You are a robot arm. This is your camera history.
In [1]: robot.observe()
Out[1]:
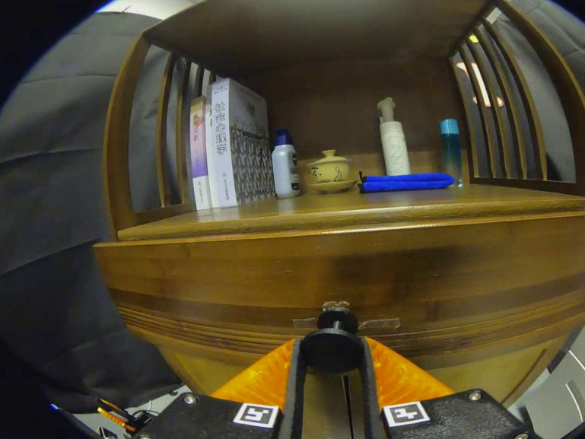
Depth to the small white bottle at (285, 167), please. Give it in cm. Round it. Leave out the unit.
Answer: 41
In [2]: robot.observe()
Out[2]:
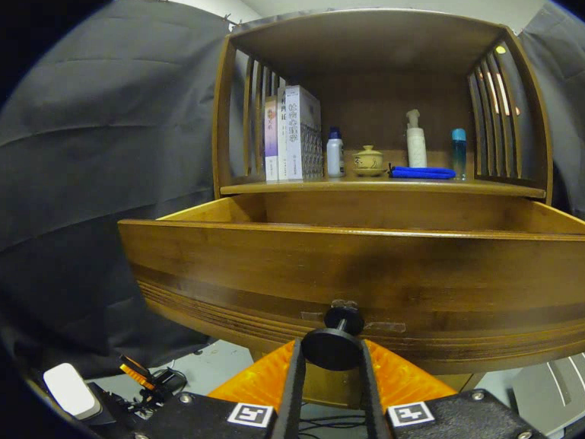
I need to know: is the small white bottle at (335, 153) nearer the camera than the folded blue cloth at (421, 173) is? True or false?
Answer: False.
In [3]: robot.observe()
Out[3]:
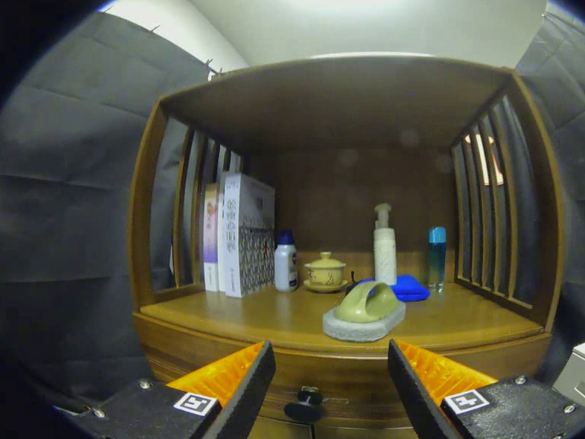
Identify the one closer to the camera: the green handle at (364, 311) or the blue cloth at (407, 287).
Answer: green handle
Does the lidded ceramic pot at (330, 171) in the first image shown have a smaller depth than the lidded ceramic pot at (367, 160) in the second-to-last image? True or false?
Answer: True.
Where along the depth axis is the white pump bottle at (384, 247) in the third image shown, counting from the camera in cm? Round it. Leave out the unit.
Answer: 46
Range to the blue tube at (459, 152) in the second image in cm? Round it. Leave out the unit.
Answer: 47
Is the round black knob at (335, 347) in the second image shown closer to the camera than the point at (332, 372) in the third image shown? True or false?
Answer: True.
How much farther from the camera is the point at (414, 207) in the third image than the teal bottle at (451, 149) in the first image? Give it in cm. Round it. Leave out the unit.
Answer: 17
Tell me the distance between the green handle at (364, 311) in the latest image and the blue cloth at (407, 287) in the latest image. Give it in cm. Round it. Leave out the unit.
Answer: 19
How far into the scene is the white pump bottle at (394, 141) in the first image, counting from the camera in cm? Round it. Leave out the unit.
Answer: 40
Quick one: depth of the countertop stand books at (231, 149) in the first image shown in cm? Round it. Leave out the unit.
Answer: 36
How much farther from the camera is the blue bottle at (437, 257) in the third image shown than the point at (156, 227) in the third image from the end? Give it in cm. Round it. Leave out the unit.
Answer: 17
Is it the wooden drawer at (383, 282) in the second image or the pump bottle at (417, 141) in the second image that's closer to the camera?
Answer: wooden drawer
